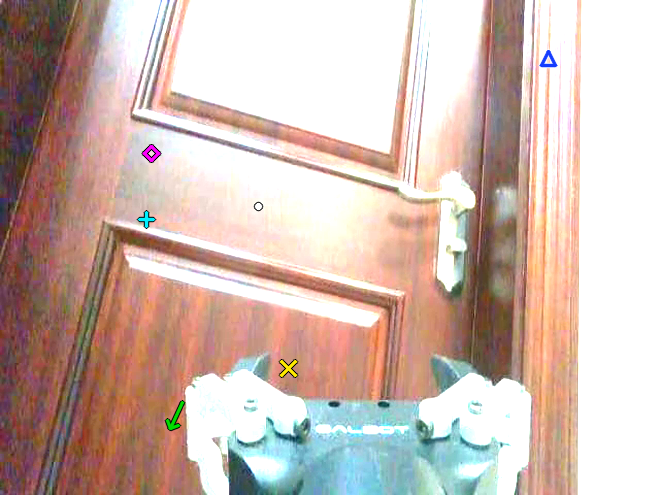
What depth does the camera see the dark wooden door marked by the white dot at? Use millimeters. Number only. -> 506
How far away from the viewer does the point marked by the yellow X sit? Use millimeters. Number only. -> 479
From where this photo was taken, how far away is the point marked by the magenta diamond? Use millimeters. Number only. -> 496
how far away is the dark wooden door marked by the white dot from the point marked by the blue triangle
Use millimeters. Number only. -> 459
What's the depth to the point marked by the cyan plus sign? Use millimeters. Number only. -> 481
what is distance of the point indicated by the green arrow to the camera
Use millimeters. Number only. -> 447
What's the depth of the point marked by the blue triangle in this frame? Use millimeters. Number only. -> 487
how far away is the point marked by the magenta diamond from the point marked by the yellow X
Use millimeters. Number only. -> 316
